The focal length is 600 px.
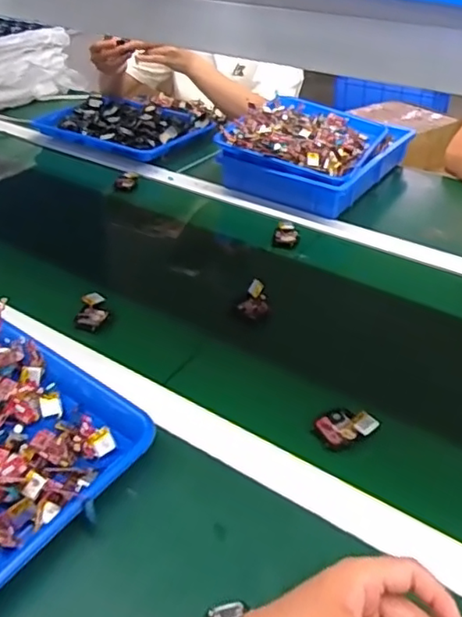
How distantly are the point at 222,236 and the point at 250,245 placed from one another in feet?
0.191

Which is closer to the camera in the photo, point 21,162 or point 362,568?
point 362,568

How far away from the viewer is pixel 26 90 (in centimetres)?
130.3

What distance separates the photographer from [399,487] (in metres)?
0.597

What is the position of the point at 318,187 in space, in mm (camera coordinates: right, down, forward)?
(138, -192, 915)

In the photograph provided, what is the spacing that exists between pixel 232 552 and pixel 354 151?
657 mm

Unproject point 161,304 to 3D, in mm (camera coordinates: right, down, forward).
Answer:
(-160, -21, 1431)

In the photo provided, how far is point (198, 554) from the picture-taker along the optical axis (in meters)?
0.519

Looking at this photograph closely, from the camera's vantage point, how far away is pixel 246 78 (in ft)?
4.076

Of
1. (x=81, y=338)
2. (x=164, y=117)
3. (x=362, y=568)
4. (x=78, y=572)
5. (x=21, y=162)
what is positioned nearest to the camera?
(x=362, y=568)

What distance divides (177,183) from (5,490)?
24.54 inches

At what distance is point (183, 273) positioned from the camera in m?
1.395

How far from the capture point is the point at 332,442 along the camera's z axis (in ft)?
1.956

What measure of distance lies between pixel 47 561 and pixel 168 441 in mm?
129

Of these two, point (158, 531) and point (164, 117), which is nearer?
point (158, 531)

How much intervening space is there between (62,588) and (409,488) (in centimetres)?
30.6

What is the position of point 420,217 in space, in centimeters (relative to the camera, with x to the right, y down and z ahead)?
(31.9, -15.8, 99.4)

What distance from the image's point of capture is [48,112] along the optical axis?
1315mm

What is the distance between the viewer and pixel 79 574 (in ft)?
1.694

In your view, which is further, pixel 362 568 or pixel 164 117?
pixel 164 117

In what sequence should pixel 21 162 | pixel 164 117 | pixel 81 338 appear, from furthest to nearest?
pixel 21 162 > pixel 164 117 > pixel 81 338

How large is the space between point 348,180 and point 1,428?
599mm

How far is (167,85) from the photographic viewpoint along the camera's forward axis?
140.9 centimetres
